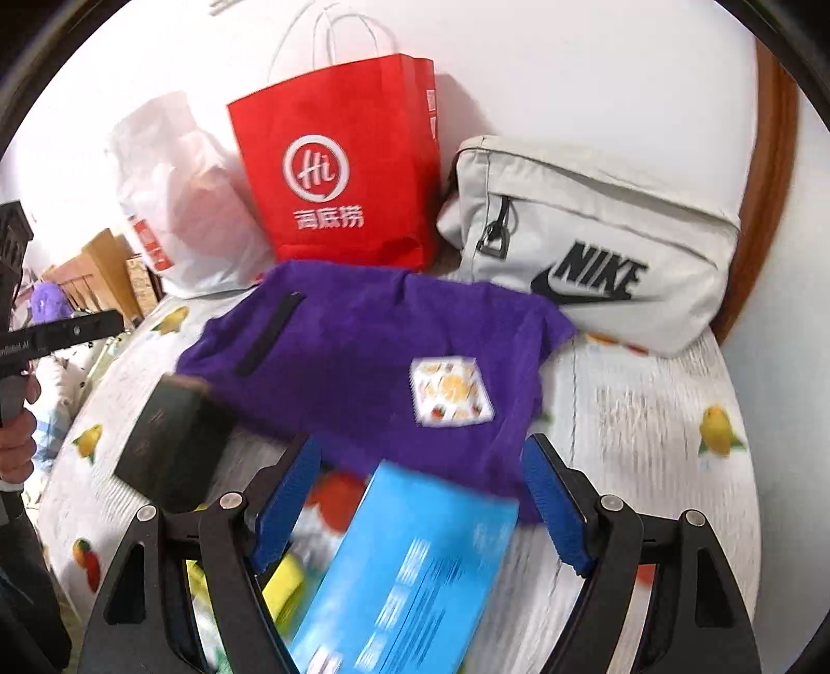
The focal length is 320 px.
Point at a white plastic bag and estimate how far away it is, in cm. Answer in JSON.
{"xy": [176, 207], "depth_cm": 28.9}
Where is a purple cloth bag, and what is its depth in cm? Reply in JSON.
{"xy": [362, 363], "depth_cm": 30.6}
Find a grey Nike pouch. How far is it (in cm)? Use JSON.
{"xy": [596, 243], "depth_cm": 25.4}
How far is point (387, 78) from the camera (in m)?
0.219
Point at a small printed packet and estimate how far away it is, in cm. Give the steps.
Position in the image: (450, 391)
Endpoints: (413, 396), (484, 387)
Size in pixels = √((484 − 413)² + (396 − 387)²) = 72 px
Actual size ≈ 6.3 cm
Distance = focal length × actual size / size in pixels = 320 × 6.3 / 72 = 28.0 cm
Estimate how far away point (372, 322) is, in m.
0.342
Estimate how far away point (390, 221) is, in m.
0.339
